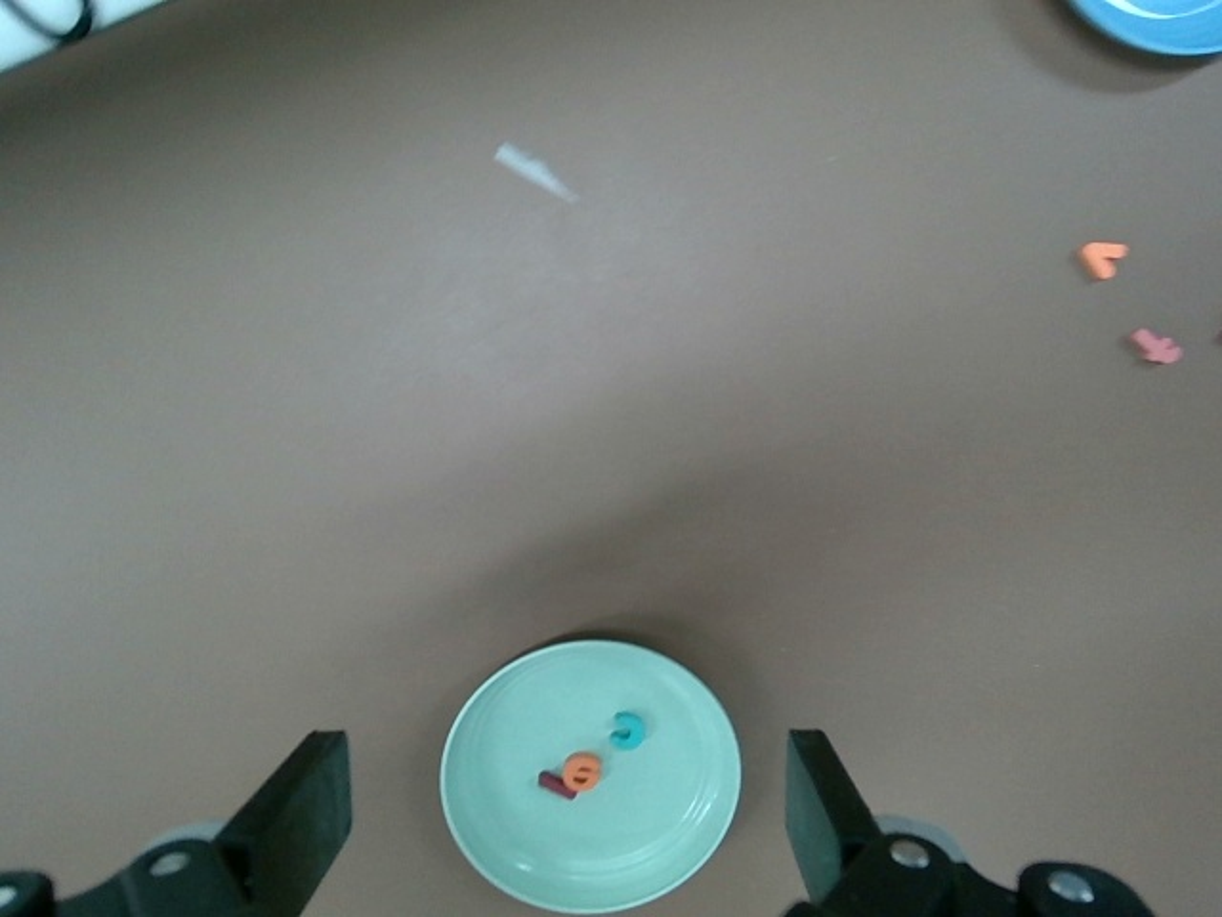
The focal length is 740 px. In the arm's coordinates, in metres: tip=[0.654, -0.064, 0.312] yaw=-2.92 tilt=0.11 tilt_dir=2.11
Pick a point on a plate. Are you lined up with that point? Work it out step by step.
Plate: at (621, 845)
Where the gripper would land: (583, 469)
Error right in the picture ≈ 0.020 m
Error up in the picture ≈ -0.264 m
Picture right, in the arm's axes = (cos(yaw), sin(yaw)) = (cos(-2.92), sin(-2.92)) = (-0.976, -0.220)
Picture up, in the arm's axes = (-sin(yaw), cos(yaw)) = (0.220, -0.976)
Move = error right · picture right + error up · picture up = 0.020 · (-0.976, -0.220) + (-0.264) · (0.220, -0.976) = (-0.078, 0.253) m
Goal = tip + move = (0.654, -0.064) + (-0.078, 0.253) = (0.576, 0.189) m
Length of the move = √((-0.078)² + 0.253²) = 0.265 m
Lined up (within 0.02 m)? 0.265 ≥ 0.02, so no
